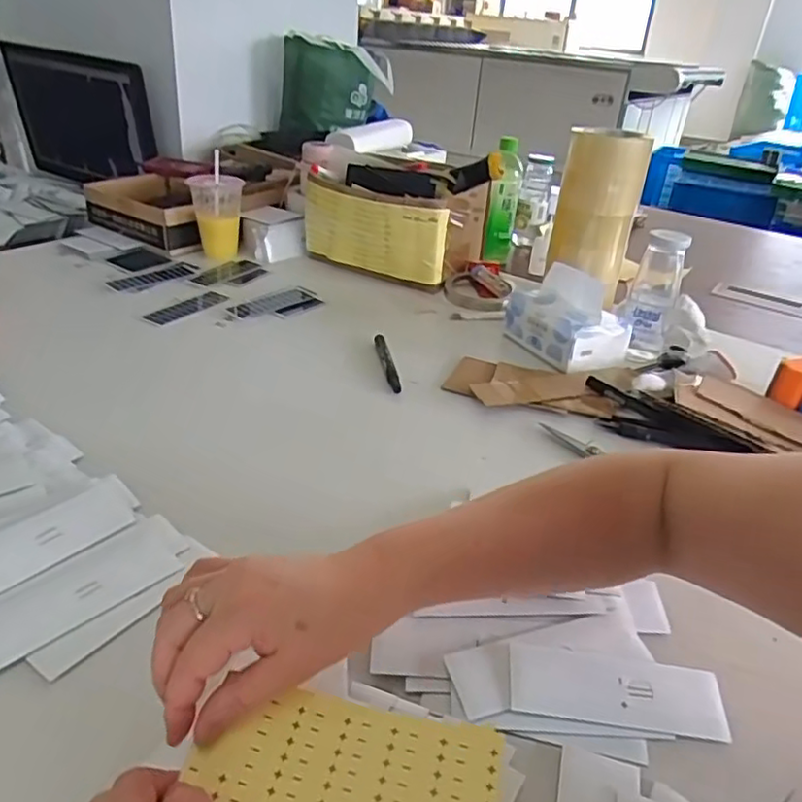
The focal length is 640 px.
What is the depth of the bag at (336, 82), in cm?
151.0
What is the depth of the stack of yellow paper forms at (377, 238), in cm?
100.8
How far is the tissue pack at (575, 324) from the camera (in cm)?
83.3
